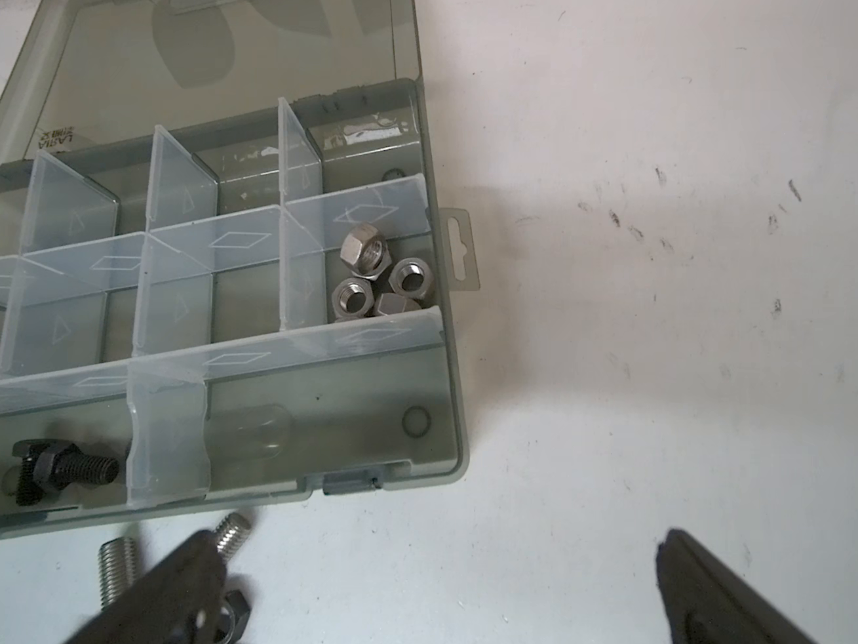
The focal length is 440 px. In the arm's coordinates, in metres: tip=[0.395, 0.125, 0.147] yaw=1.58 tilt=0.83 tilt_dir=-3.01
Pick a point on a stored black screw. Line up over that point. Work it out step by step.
Stored black screw: at (55, 463)
Spot straight below the gripper: (467, 522)
Offset right in the picture ~ -0.226 m
Offset up in the picture ~ 0.023 m
Picture right, in the arm's axes = (cos(yaw), sin(yaw)) = (cos(1.58), sin(1.58)) = (-0.009, 1.000)
Picture up, in the arm's axes = (-sin(yaw), cos(yaw)) = (-1.000, -0.009)
Move = offset right * picture right + offset up * picture up = -0.226 * (-0.009, 1.000) + 0.023 * (-1.000, -0.009) = (-0.021, -0.226) m
New position = tip + move = (0.395, 0.125) + (-0.021, -0.226) = (0.374, -0.101) m
Distance to move = sqrt((-0.021)**2 + (-0.226)**2) = 0.227 m
Lined up before the move (within 0.02 m)? 0.227 >= 0.02, so no
